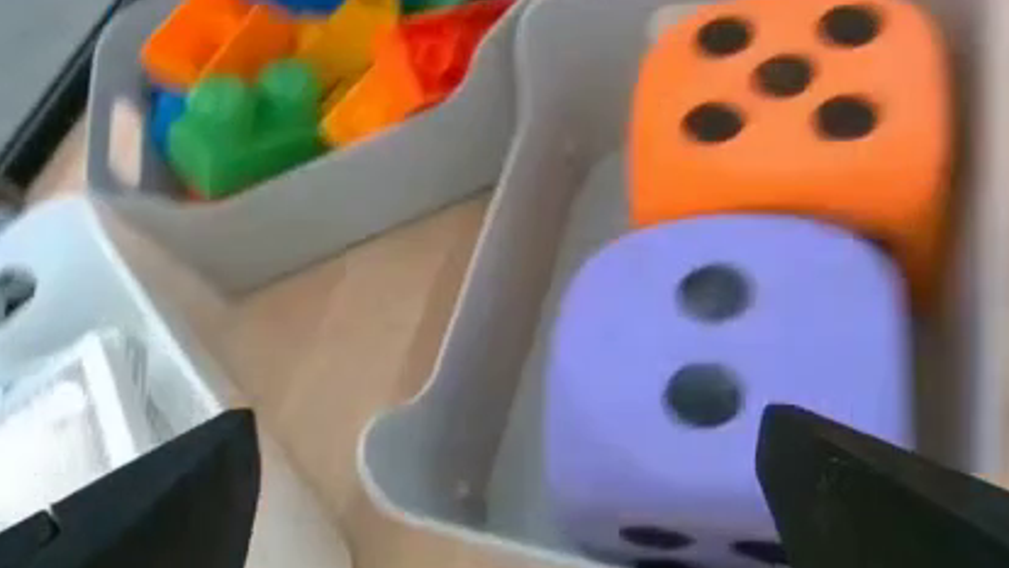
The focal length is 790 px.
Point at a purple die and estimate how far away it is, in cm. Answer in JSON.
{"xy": [732, 398], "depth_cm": 17.4}
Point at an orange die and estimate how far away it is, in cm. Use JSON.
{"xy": [785, 93], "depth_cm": 21.4}
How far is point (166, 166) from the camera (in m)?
0.38
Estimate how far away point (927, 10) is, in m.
0.22
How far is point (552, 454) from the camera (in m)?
0.19
